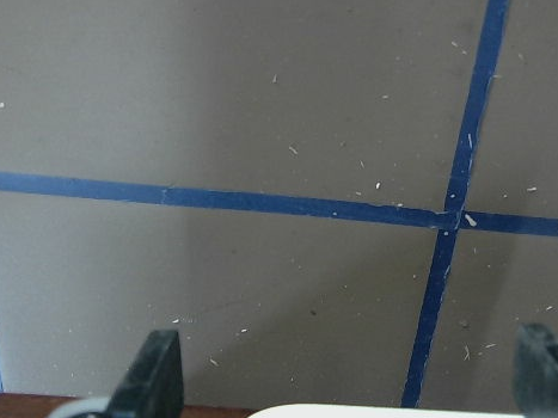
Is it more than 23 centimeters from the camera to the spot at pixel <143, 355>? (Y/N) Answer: N
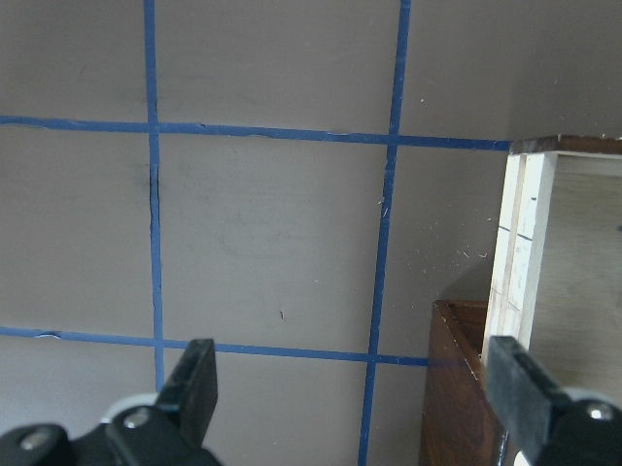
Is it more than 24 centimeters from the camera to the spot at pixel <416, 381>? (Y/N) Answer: Y
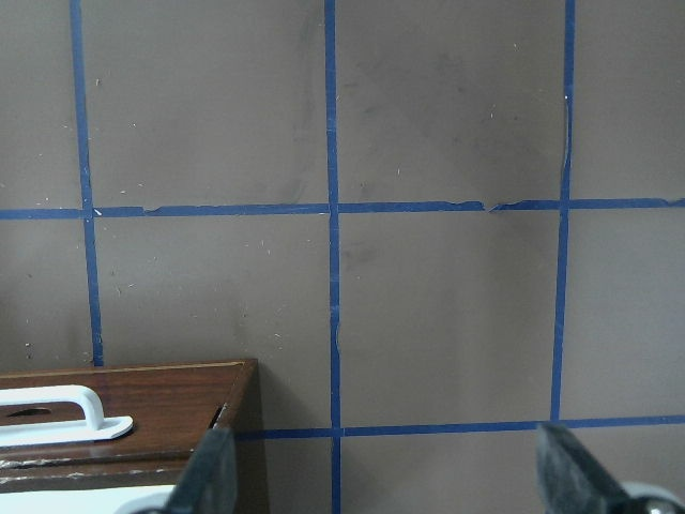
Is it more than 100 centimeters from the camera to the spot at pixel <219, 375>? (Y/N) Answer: N
